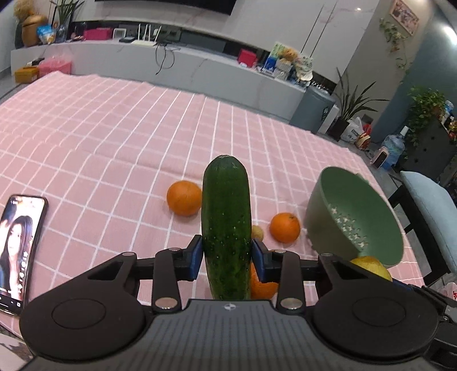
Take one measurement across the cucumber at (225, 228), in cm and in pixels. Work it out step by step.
Physical size ≈ 3.2 cm
Opposite edges: (201, 228), (251, 228)
Size in pixels = 251 − 201 = 50 px
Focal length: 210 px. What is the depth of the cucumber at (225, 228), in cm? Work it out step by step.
Distance = focal length × physical size ÷ size in pixels = 210 × 3.2 ÷ 50 = 13.4 cm
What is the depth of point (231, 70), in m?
1.449
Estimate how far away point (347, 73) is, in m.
1.611
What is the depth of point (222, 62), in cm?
140.7
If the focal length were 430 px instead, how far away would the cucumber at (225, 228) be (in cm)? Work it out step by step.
Distance = focal length × physical size ÷ size in pixels = 430 × 3.2 ÷ 50 = 27.5 cm
